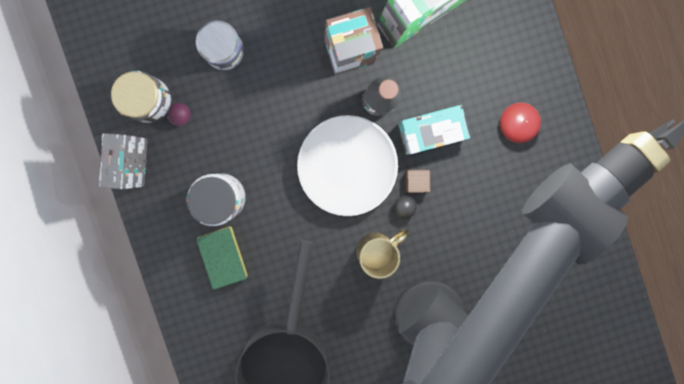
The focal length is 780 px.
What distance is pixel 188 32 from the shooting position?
1473 millimetres

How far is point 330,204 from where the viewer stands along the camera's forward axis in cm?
146.7

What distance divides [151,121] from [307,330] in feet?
1.595

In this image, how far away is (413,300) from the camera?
1469mm

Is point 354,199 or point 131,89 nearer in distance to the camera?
point 131,89

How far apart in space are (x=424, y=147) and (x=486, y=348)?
1.532 ft

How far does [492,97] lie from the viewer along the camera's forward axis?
1497 millimetres

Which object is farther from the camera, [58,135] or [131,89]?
[58,135]

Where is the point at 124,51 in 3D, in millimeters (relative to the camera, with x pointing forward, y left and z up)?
(1470, 410, 266)

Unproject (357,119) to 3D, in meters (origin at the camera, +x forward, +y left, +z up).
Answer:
(1.452, -0.030, 0.135)

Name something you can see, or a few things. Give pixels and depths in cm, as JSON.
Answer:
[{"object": "block", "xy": [417, 180], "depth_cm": 145.7}, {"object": "can", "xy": [219, 45], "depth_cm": 136.7}, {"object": "bowl", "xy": [347, 165], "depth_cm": 148.7}, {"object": "box", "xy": [352, 40], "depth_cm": 127.8}]

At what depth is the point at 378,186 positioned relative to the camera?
4.847ft

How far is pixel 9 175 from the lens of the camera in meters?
1.291

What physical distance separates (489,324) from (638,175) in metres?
0.307

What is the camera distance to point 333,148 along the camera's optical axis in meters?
1.485

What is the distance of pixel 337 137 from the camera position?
1.482 meters

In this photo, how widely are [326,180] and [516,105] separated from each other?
38.0cm
